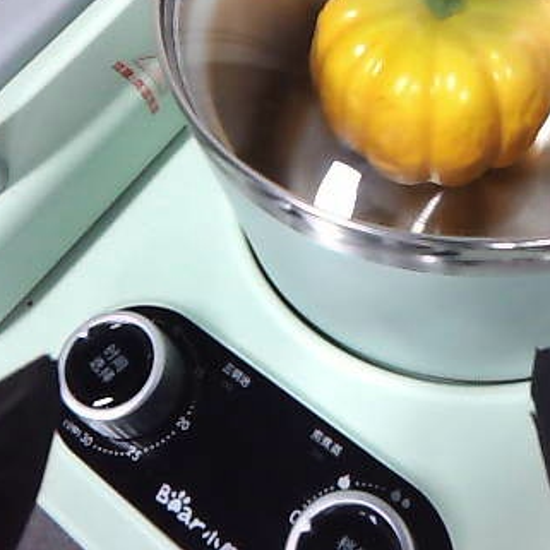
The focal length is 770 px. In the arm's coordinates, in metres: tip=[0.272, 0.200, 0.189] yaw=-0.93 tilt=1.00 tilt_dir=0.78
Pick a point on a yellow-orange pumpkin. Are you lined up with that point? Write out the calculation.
Yellow-orange pumpkin: at (442, 67)
Spot straight below the gripper: (366, 510)
Error right in the image: about 0.032 m
Error up in the image: about 0.112 m
Image right, in the arm's axes = (cos(yaw), sin(yaw)) = (cos(-0.93), sin(-0.93)) = (0.598, -0.802)
Image up, in the arm's axes = (-sin(yaw), cos(yaw)) = (0.802, 0.598)
Move = error right * image right + error up * image up = 0.032 * (0.598, -0.802) + 0.112 * (0.802, 0.598) = (0.109, 0.041) m
New position = tip + move = (0.272, 0.200) + (0.109, 0.041) = (0.381, 0.241) m
Distance to move = sqrt(0.109^2 + 0.041^2) = 0.116 m
Lined up (within 0.02 m)? 0.116 >= 0.02, so no
